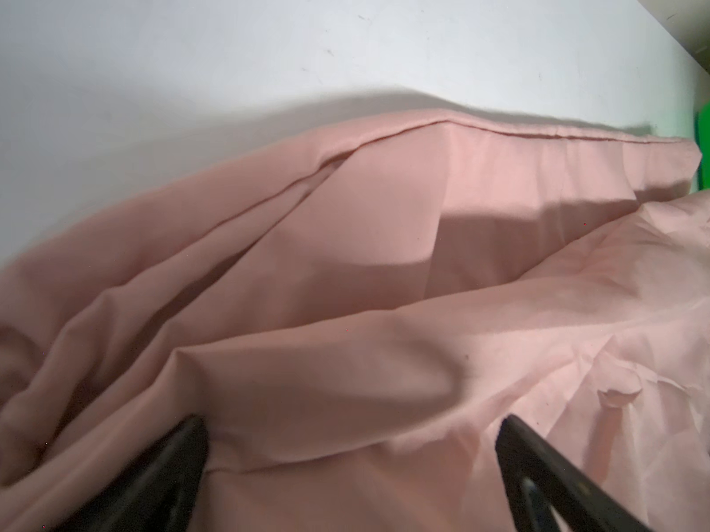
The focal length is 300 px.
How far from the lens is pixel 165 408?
0.081 m

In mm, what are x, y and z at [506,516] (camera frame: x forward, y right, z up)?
(151, 74, -115)

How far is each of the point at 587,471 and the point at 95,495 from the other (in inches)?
10.82

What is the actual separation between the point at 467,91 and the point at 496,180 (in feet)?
0.157

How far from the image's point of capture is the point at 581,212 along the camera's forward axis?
8.49 inches

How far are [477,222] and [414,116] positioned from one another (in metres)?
0.062

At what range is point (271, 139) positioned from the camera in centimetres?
11.1

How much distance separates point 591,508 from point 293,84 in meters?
0.144

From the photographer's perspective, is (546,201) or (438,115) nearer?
(438,115)

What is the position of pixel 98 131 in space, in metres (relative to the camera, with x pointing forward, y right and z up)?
(0.087, -0.076, 0.038)

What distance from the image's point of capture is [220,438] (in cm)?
9.5

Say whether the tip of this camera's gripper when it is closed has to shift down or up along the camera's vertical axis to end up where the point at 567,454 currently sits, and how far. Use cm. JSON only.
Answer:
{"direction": "down", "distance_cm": 6.8}

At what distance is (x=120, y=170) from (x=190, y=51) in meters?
0.045

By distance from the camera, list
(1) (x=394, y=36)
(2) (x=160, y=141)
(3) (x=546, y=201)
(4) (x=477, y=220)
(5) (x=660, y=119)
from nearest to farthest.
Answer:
(2) (x=160, y=141) → (1) (x=394, y=36) → (4) (x=477, y=220) → (3) (x=546, y=201) → (5) (x=660, y=119)

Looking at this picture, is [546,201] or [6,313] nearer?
[6,313]

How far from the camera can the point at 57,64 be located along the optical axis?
0.272 ft

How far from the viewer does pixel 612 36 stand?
26.2 centimetres

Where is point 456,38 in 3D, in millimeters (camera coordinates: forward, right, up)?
(162, 55, 116)

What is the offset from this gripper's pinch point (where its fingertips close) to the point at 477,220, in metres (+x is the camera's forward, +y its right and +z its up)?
(0.066, 0.068, 0.072)

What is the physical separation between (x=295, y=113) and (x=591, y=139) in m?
0.232

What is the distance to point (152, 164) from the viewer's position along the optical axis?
3.67 inches

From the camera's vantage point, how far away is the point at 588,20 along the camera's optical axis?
0.795ft

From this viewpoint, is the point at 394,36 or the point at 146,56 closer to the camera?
the point at 146,56

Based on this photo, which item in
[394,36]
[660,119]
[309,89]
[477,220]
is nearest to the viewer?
[309,89]

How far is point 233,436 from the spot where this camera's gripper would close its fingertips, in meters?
0.037

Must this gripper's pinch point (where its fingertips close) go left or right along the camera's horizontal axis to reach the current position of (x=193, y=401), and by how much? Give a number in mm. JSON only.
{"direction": "left", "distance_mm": 45}

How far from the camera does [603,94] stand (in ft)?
0.805
